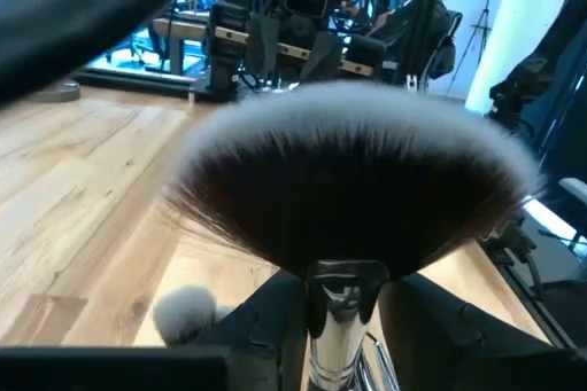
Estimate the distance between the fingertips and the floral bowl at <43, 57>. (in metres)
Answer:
I don't see any floral bowl in this image.
